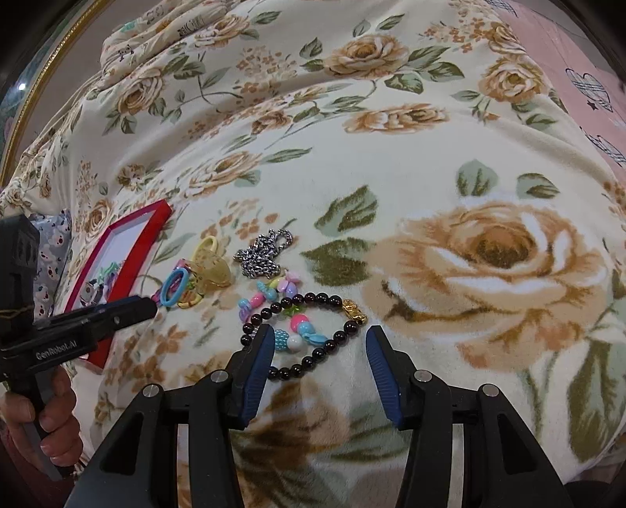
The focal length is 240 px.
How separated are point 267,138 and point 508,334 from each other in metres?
0.411

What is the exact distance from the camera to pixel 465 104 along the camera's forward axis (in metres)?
0.286

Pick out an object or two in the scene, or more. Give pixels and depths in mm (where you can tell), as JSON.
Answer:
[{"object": "grey patterned pillow", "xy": [47, 250]}, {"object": "floral blanket", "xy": [489, 250], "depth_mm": 127}]

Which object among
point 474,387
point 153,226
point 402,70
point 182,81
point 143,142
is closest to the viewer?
point 474,387

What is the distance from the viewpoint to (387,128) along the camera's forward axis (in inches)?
10.58

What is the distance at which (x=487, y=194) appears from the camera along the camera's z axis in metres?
0.156

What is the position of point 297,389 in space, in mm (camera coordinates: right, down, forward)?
(-11, 65, 118)

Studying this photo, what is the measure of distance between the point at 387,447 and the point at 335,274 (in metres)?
0.110

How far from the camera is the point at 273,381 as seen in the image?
4.89 inches

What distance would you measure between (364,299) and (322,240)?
64 millimetres

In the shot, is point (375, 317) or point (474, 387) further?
point (375, 317)

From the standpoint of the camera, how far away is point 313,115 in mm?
362

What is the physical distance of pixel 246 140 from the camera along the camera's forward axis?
388 mm

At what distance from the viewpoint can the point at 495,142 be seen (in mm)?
202

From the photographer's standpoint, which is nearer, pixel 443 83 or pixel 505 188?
pixel 505 188

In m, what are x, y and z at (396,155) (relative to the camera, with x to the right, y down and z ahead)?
(0.083, -0.118, 0.224)

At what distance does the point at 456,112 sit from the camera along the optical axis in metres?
0.258
